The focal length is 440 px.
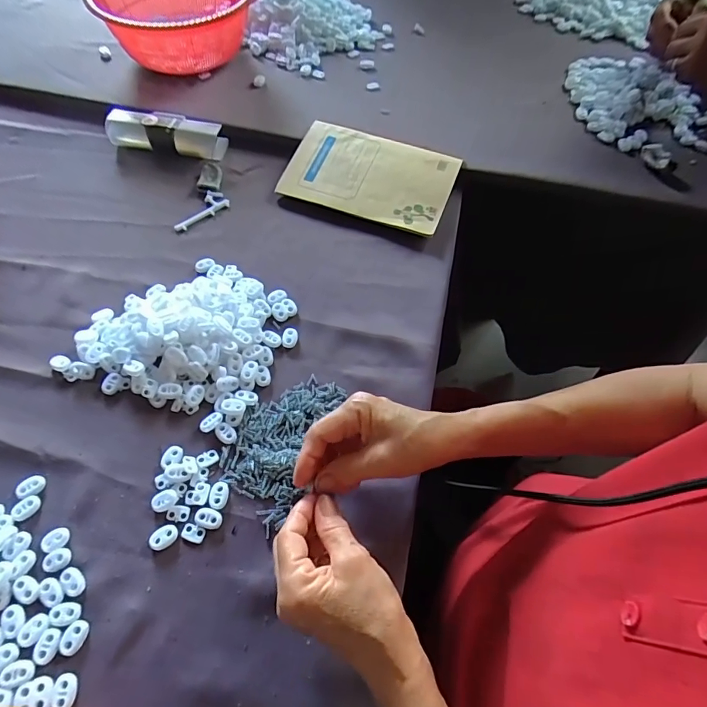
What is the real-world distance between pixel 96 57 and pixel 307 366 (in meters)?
0.676

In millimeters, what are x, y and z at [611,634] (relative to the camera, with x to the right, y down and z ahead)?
(140, 153, 241)

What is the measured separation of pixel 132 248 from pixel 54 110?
1.053ft

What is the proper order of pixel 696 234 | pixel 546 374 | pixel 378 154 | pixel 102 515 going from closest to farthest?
pixel 102 515, pixel 378 154, pixel 696 234, pixel 546 374

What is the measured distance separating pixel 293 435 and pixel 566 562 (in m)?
0.233

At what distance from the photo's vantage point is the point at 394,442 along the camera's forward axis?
0.311 meters

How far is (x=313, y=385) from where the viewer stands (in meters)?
0.432

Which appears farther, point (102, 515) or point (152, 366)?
point (152, 366)

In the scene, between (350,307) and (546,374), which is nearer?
(350,307)

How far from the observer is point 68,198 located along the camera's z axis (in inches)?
22.08

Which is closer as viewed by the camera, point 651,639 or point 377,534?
point 651,639

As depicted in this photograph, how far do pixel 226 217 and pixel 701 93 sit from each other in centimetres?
69.9

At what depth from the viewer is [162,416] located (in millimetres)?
408

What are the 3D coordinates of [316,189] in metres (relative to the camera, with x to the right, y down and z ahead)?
(-0.049, -0.209, 0.573)

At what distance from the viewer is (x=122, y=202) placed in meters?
0.564

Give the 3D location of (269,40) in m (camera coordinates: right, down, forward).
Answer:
(-0.140, -0.515, 0.743)

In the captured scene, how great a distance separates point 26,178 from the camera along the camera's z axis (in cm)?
58.1

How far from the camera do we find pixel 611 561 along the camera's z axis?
0.874 ft

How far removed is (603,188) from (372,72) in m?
0.401

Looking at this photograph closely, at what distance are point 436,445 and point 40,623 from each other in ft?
1.059

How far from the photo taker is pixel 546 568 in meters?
0.300

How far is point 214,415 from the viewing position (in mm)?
406

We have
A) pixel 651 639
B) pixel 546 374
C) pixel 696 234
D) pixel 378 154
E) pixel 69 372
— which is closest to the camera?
pixel 651 639
